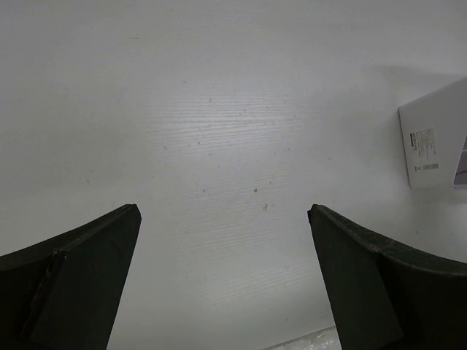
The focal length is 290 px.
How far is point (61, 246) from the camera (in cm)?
8.9
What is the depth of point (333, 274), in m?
0.117
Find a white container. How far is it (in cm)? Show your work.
Location: (433, 119)
Opposite edges: (433, 92), (433, 187)
Span in the image = 187 - 92 = 95 px
Real span ≈ 14.0 cm
Depth = focal length × real span / span in the image = 290 × 14.0 / 95 = 42.7 cm
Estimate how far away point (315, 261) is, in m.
0.403
